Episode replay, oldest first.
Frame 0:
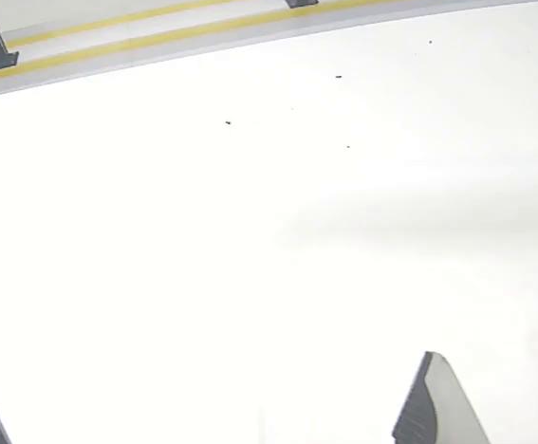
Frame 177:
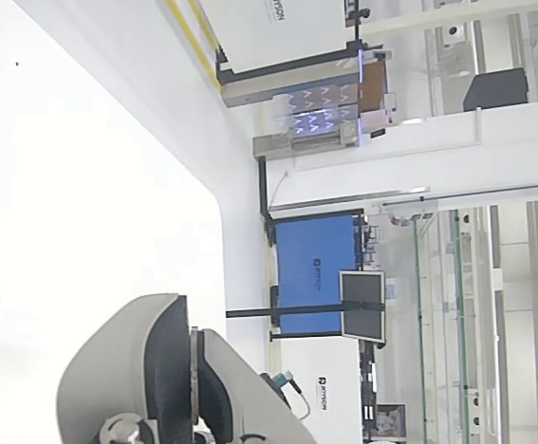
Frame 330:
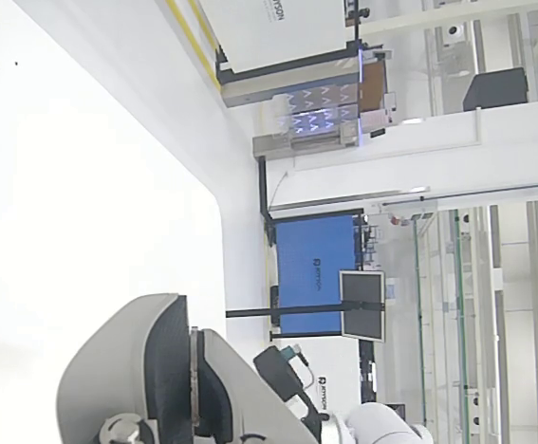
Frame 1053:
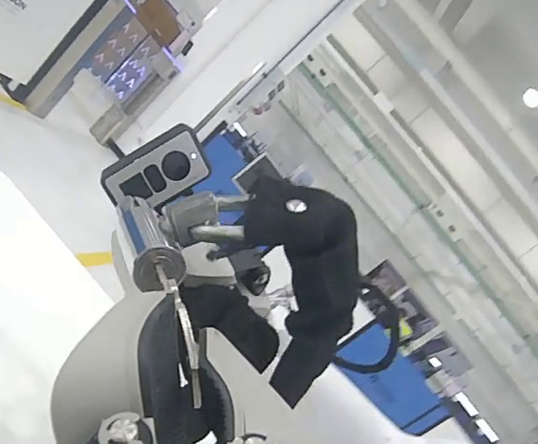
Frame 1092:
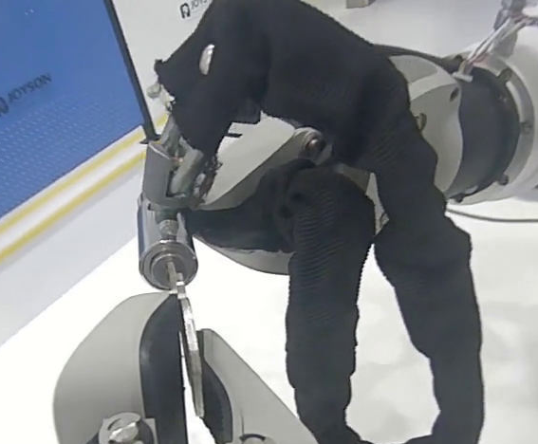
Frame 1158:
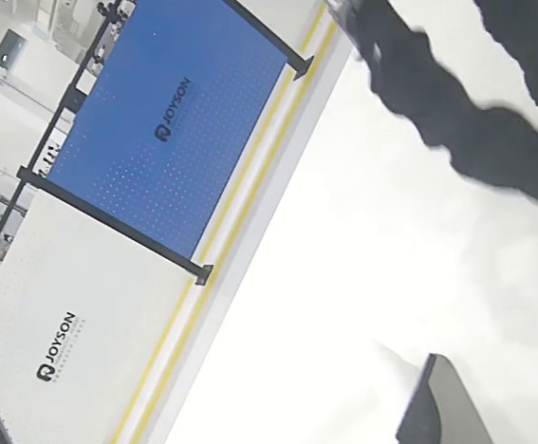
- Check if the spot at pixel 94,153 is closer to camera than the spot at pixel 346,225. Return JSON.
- {"result": false}
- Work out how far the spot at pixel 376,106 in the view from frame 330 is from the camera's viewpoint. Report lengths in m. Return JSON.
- {"result_m": 4.455}
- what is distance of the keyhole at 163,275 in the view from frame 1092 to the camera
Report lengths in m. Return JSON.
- {"result_m": 0.146}
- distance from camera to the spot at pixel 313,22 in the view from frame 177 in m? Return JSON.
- {"result_m": 3.402}
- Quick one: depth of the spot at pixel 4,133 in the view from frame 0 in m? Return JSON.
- {"result_m": 0.353}
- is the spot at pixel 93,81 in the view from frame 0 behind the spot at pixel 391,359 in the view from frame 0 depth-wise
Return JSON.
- {"result": true}
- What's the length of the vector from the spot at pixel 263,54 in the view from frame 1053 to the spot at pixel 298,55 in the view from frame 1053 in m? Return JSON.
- {"result_m": 0.308}
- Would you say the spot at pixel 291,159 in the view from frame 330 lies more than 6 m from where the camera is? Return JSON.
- {"result": false}
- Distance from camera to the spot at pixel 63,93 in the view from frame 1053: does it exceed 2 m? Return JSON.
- {"result": true}
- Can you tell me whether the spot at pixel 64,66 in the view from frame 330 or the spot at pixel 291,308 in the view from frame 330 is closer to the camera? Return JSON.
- {"result": "spot at pixel 64,66 in the view from frame 330"}
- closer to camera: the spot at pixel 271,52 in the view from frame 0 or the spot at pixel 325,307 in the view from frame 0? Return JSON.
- {"result": "spot at pixel 325,307 in the view from frame 0"}
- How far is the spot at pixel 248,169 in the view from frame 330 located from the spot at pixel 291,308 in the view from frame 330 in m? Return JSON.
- {"result_m": 2.035}
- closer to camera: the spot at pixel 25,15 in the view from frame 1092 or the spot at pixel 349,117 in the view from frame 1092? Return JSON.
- {"result": "spot at pixel 349,117 in the view from frame 1092"}
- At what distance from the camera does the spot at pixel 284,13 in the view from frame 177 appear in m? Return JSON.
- {"result_m": 3.315}
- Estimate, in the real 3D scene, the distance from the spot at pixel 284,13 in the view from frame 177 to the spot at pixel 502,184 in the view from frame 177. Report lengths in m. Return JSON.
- {"result_m": 2.175}
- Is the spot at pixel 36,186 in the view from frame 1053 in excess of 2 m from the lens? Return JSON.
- {"result": true}
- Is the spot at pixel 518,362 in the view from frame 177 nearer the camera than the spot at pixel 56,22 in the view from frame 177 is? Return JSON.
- {"result": false}
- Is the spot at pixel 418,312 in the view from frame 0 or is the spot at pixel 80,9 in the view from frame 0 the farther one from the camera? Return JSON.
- {"result": "spot at pixel 80,9 in the view from frame 0"}
